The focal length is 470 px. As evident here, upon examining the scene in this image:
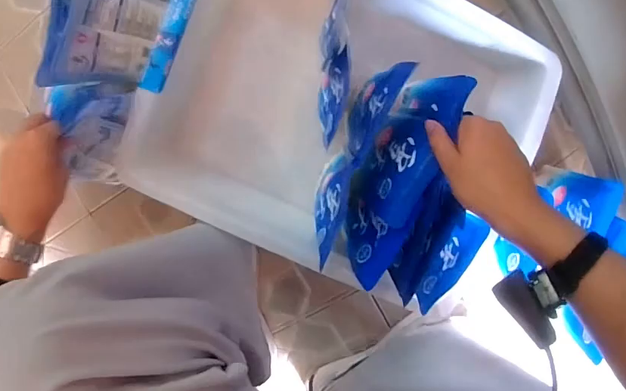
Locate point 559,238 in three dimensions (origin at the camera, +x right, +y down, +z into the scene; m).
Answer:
(0.202, 0.037, 0.339)

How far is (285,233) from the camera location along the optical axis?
531 millimetres

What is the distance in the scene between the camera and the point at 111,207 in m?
0.632

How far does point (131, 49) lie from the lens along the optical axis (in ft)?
1.590

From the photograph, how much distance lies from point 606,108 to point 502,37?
0.147 m

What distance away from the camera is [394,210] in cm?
44.9

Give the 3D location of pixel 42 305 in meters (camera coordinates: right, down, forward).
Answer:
(-0.136, 0.060, 0.206)

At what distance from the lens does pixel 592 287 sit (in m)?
0.306

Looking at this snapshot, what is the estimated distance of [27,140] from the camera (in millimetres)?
357

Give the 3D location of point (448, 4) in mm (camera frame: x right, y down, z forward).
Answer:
(157, -201, 465)

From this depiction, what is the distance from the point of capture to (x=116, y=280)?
0.912 feet

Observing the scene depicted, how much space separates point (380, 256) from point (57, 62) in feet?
1.241

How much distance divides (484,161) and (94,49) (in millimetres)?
399

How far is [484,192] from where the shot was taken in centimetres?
36.6

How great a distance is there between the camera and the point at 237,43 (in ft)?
1.841
